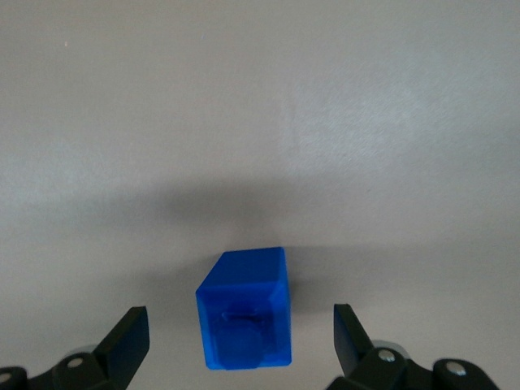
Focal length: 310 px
**The blue block — how wide is it in reality? Reply in plain English.**
The blue block has a width of 48 millimeters.

